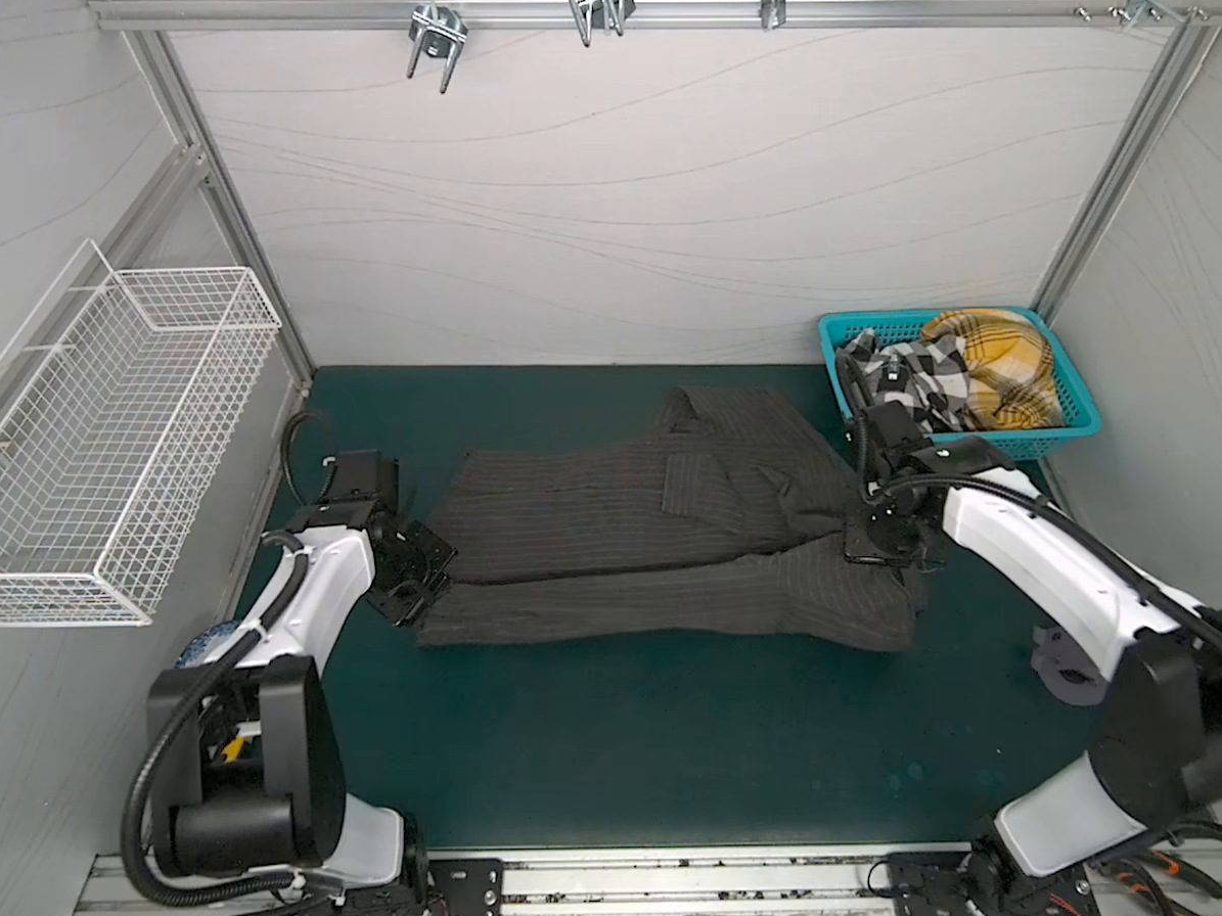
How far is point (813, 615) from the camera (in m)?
0.888
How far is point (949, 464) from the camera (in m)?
0.625
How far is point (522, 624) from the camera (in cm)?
90.6
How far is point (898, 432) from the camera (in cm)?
70.3
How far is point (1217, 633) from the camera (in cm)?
44.5
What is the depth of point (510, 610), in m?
0.907
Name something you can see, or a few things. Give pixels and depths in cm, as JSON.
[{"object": "yellow plaid shirt", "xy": [1012, 383], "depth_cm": 110.1}]
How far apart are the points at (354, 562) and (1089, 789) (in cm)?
57.9
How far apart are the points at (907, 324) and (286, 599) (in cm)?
99.8
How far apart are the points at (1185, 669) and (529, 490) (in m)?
0.794
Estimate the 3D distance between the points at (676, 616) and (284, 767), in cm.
53.4
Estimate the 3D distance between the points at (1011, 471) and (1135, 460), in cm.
52.2
